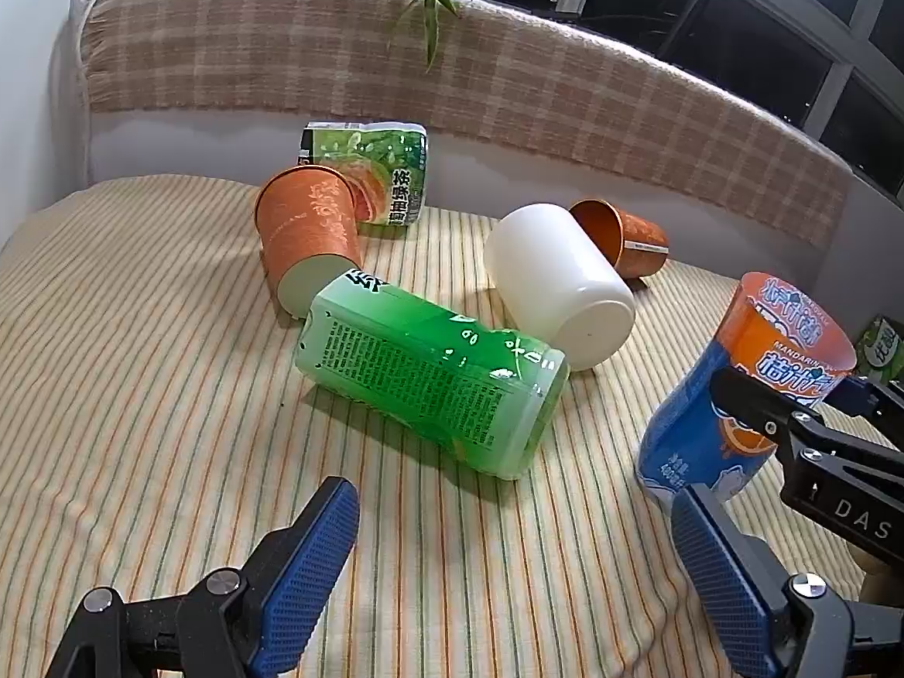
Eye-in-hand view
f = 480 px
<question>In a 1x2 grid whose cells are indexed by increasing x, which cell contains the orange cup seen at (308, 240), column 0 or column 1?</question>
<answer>column 0</answer>
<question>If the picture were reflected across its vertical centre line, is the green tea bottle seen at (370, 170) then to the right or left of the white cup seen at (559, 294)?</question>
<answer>right</answer>
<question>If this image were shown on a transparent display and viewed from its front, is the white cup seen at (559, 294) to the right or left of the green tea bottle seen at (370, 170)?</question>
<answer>right</answer>
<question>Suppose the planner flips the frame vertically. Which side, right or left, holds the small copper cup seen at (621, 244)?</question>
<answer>right</answer>
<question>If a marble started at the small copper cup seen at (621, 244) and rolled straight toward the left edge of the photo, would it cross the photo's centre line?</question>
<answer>yes</answer>
